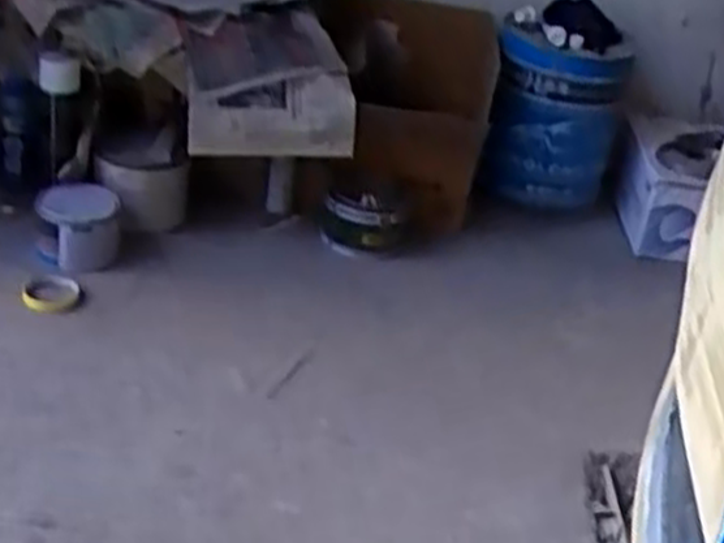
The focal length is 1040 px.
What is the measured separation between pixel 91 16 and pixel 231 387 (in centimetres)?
57.1

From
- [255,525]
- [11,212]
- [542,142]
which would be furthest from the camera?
[542,142]

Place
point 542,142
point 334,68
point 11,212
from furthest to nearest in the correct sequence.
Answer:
1. point 542,142
2. point 11,212
3. point 334,68

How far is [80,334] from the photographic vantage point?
1.457 metres

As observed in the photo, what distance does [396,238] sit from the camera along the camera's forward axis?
1.708m

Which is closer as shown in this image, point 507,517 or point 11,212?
point 507,517

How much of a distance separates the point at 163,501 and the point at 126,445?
0.299 feet

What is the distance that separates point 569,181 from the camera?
6.541 feet

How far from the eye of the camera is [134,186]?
1.670 metres

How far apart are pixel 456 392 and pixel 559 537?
26.8 cm

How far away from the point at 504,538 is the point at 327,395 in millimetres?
328

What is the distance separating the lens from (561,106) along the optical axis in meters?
1.806

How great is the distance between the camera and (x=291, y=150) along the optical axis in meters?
1.567

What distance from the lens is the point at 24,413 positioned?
130.3 centimetres

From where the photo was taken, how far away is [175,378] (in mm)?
1367

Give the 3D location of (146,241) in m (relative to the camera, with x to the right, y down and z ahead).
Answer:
(-0.360, -0.050, 1.731)

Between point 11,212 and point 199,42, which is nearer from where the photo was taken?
point 199,42

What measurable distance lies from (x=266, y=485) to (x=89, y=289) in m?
0.529

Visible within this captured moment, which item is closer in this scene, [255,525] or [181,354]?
[255,525]

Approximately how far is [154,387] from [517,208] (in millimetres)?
880

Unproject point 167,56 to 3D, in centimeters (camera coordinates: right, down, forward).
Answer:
(-27.8, -30.7, 147.9)

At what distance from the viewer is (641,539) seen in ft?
2.539

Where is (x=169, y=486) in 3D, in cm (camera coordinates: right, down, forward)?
(-22.8, 25.5, 122.9)
